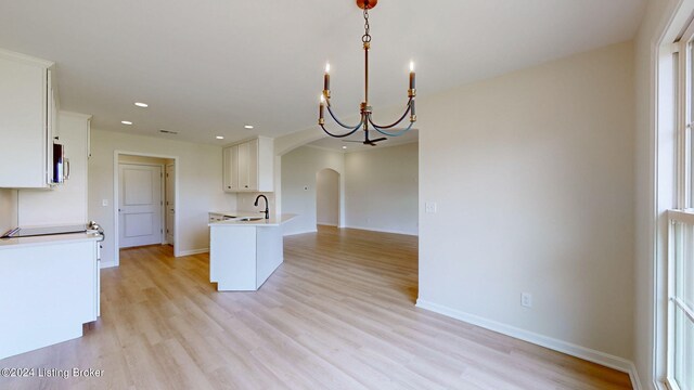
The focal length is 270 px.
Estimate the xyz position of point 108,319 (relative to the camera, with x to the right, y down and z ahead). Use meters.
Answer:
(-2.43, 1.27, 2.77)

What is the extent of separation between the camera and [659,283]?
1490 mm

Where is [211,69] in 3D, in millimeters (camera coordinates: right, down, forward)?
(-1231, -1142, 2471)

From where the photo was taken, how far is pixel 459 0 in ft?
5.13

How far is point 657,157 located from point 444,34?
1.44 metres

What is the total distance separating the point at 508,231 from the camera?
2.51 metres

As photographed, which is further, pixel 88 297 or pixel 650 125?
pixel 88 297

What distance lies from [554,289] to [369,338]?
1.63 m

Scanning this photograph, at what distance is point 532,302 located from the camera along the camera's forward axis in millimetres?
2375

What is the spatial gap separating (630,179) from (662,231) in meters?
0.67

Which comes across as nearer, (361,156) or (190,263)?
(190,263)

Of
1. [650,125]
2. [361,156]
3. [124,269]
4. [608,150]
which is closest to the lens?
[650,125]

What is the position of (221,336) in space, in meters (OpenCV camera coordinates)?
(-1.14, 1.29, 2.46)

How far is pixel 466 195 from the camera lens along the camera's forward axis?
2758 mm

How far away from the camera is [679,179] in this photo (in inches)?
56.1

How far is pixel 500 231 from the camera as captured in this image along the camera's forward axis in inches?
100

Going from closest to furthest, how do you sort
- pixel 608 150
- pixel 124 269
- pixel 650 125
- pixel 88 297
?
1. pixel 650 125
2. pixel 608 150
3. pixel 88 297
4. pixel 124 269

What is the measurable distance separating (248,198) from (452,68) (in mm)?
5050

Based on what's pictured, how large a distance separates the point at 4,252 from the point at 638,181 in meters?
4.71

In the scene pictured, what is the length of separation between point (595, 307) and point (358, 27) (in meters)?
2.74

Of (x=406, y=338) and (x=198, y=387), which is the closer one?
(x=198, y=387)

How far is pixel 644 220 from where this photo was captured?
1.70m

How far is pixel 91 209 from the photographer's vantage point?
468cm
